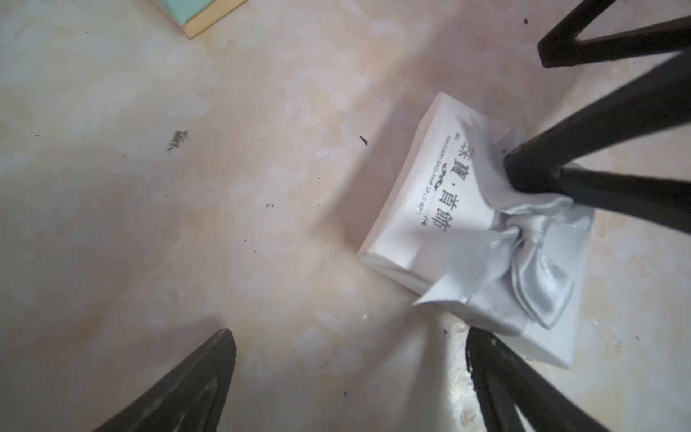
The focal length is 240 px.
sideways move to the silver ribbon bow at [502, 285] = right 5 centimeters
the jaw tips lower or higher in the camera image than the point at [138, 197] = lower
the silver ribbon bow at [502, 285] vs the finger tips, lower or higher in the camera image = higher
